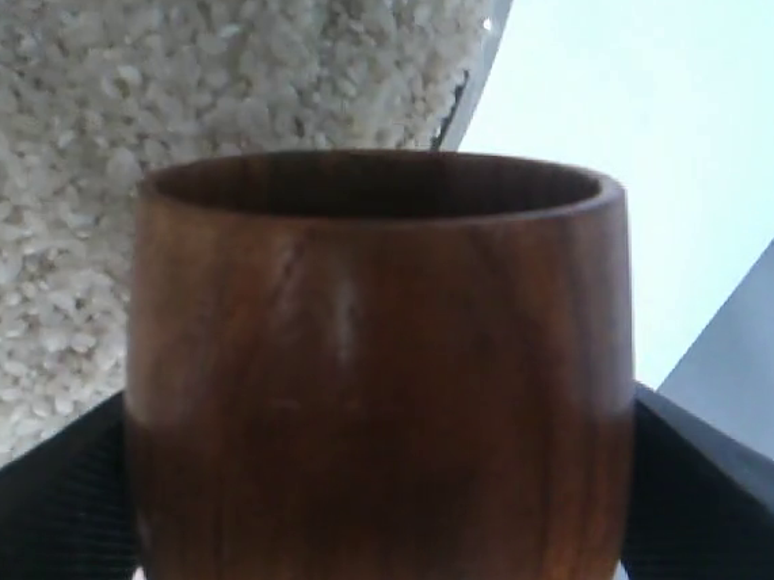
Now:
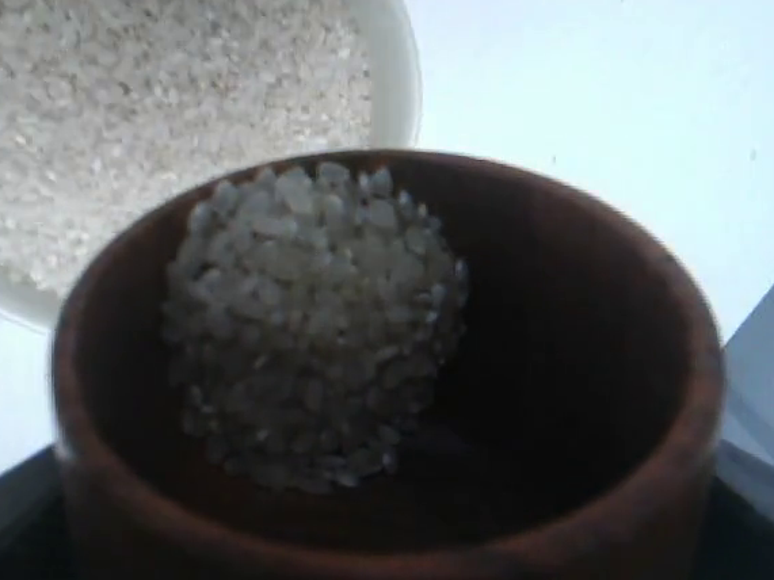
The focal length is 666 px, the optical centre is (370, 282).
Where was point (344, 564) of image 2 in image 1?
on the gripper
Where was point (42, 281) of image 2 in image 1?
out of view
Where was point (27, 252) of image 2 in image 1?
out of view
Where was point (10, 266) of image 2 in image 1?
out of view
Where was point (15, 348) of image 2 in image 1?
out of view
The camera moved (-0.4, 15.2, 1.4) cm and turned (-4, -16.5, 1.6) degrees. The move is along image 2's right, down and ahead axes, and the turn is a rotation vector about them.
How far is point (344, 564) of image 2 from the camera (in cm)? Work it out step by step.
Match in image 1: it moves with the camera, so can't triangulate
Estimated depth ~ 6.0 cm
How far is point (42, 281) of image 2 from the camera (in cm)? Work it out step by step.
Match in image 1: out of view, so can't triangulate
Estimated depth ~ 17.4 cm
